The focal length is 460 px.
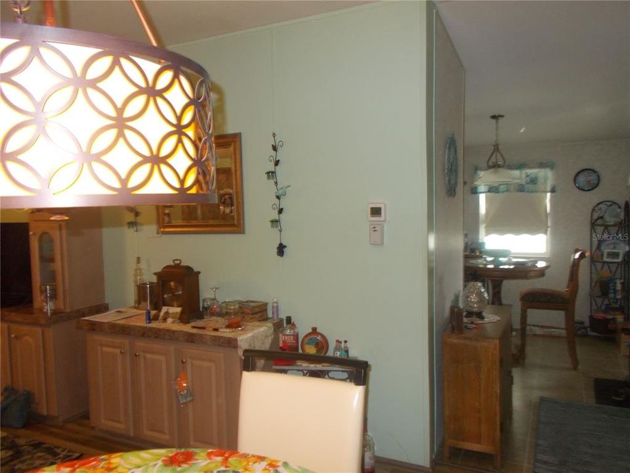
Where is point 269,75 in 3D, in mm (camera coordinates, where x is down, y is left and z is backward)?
(-989, 280, -2854)

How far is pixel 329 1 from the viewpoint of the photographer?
247 centimetres

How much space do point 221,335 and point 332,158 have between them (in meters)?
1.17

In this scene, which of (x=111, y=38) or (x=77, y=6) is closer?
(x=111, y=38)

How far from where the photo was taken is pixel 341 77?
264 cm

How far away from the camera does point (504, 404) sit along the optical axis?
2.92 metres

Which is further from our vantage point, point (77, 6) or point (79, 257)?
point (79, 257)

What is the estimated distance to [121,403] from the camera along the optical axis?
2.85 m

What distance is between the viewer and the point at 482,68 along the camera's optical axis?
3.51 meters

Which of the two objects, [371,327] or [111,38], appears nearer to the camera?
[111,38]

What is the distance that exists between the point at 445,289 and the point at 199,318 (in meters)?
1.56

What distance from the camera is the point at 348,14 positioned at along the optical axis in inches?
102

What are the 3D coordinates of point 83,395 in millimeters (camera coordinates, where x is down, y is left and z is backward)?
(1140, 1657, -3330)

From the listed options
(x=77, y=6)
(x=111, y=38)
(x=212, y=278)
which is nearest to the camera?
(x=111, y=38)

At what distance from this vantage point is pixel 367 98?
2588 millimetres

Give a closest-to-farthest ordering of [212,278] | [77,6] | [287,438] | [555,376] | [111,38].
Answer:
[111,38], [287,438], [77,6], [212,278], [555,376]

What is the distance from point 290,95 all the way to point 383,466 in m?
2.20

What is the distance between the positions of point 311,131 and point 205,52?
38.1 inches

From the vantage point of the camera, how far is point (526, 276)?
4.55 m

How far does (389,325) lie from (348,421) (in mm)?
1207

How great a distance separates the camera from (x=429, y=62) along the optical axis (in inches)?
98.0

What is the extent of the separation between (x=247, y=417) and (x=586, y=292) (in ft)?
18.9

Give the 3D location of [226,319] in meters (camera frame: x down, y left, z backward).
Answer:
(0.49, 0.53, -2.77)
